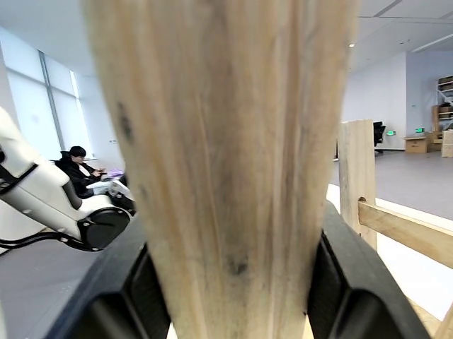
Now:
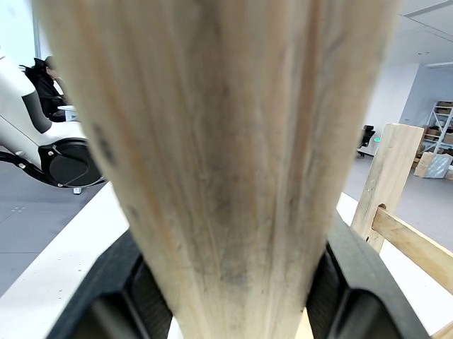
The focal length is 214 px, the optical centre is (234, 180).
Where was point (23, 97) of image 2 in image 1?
[62, 186]
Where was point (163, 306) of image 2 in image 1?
on the gripper
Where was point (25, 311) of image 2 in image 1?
out of view
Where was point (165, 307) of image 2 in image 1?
on the gripper
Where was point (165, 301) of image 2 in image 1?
on the gripper
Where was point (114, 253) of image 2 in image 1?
on the gripper
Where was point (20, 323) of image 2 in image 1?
out of view
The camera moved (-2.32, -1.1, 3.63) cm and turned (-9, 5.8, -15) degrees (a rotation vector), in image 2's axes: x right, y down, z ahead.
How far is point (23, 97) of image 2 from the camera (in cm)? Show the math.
In image 1: (62, 186)
Lens distortion: small
Corrected for the turn = (62, 186) rotated by (9, -5.8, 15) degrees = (28, 98)
Shift in x = 28 - 23 = 5 px, too small to triangulate
Estimated depth ~ 23.7 cm
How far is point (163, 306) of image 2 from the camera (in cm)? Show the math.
In image 1: it moves with the camera, so can't triangulate
Estimated depth ~ 6.7 cm
